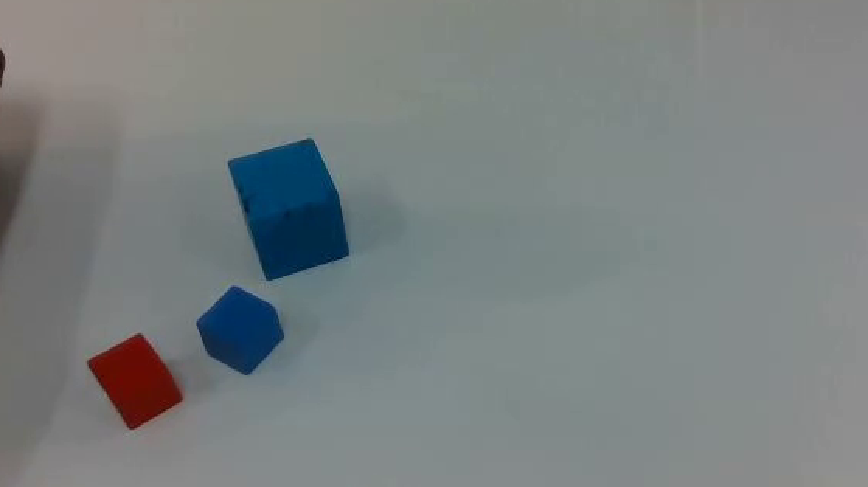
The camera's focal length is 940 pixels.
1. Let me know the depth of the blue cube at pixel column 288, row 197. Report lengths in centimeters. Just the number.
49.4
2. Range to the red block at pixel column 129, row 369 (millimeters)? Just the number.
454
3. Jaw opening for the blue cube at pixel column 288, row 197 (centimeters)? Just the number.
5.0
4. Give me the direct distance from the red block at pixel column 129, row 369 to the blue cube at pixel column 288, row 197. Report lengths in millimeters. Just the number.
118
